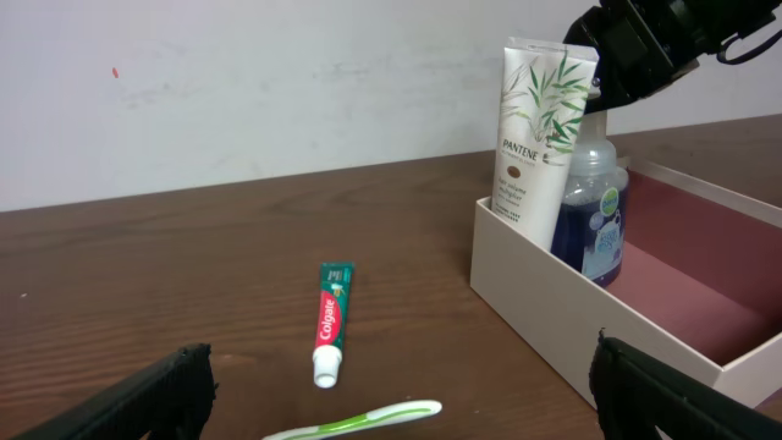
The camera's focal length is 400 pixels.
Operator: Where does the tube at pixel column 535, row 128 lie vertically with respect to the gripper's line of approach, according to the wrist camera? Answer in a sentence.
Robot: In the tool frame, the up-or-down offset from the tool line to the tube at pixel column 535, row 128 is 0.011m up.
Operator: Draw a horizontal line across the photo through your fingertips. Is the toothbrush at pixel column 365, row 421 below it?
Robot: Yes.
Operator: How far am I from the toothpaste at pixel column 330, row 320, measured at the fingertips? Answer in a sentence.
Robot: The gap from the gripper tips to the toothpaste at pixel column 330, row 320 is around 0.229m.
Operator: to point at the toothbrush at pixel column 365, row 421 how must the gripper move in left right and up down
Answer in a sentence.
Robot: The planar move that aligns the end effector with the toothbrush at pixel column 365, row 421 is 0.018m to the left and 0.156m down.
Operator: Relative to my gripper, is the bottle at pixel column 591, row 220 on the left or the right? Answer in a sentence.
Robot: With respect to the fingers, the bottle at pixel column 591, row 220 is located on the right.
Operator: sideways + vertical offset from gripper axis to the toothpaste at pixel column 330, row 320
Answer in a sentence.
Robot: In the end effector's frame, pointing the fingers straight at the toothpaste at pixel column 330, row 320 calls for a shift of 0.051m to the left and 0.137m down.
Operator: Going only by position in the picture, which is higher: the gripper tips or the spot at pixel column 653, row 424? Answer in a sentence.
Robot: The gripper tips are higher in the picture.
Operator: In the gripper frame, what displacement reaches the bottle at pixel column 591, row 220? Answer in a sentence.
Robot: Using the gripper's own axes, the move from the fingertips to the bottle at pixel column 591, row 220 is 0.152m to the right, 0.061m down and 0.203m forward.
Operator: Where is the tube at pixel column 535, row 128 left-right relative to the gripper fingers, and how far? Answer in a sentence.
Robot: The left-right offset of the tube at pixel column 535, row 128 with respect to the end effector is 0.095m to the right.
